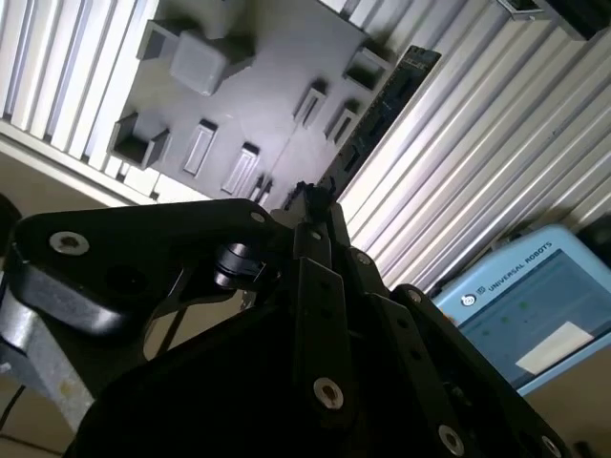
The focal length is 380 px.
farther from camera (the ram located at (385, 102) vs the plate located at (257, 86)): The plate
closest to lens, the spot at (175, 229) or the spot at (189, 137): The spot at (175, 229)
the spot at (263, 227) depth from viewpoint: 10.8 cm
the spot at (570, 60) depth value: 34.2 cm
camera proximity the spot at (383, 30) vs the spot at (437, 389): The spot at (437, 389)
